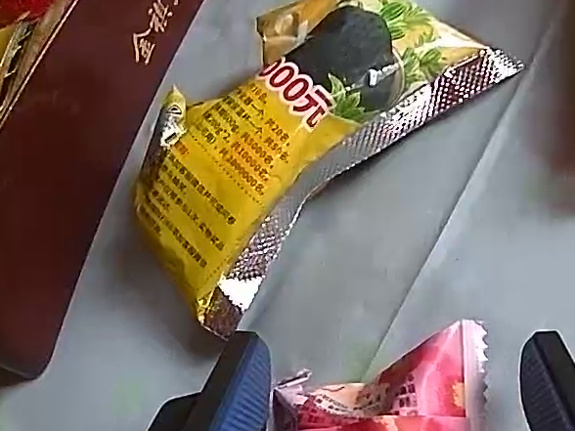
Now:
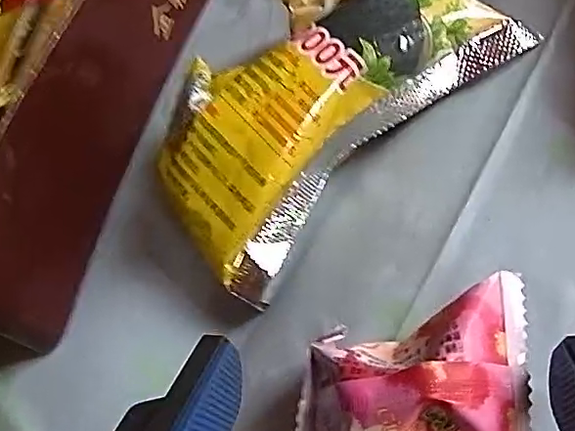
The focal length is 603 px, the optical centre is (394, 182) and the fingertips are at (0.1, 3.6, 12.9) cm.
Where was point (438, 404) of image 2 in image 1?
out of view
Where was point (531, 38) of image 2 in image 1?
[510, 66]
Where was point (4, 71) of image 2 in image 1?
out of view
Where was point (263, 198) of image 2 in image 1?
[233, 236]
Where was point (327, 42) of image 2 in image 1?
[295, 78]
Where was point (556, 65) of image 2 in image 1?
[536, 94]
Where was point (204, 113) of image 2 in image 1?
[174, 151]
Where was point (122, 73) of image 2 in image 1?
[105, 99]
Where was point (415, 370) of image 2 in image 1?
[368, 424]
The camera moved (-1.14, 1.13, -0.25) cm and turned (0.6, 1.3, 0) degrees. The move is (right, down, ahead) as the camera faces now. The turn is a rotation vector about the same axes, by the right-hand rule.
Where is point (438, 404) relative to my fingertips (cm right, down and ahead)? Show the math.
Match in image 1: out of view, so can't triangulate
Depth ≈ 11.1 cm
Right of the camera ≈ 0.9 cm
Down from the camera ≈ 4.3 cm
From the fingertips = (right, down, depth) − fingertips = (0.9, 4.3, 11.1) − (0.1, 3.6, 12.9) = (0.8, 0.7, -1.8) cm
If I closed now, would that point be between the fingertips? yes
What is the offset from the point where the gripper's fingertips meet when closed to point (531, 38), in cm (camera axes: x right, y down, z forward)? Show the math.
Match in image 1: (510, 66)
Lens distortion: too large to triangulate
Depth ≈ 17.5 cm
Right of the camera ≈ 4.1 cm
Down from the camera ≈ -4.4 cm
From the fingertips = (right, down, depth) − fingertips = (4.1, -4.4, 17.5) − (0.1, 3.6, 12.9) = (4.0, -8.0, 4.6) cm
If I closed now, would that point be between the fingertips? no
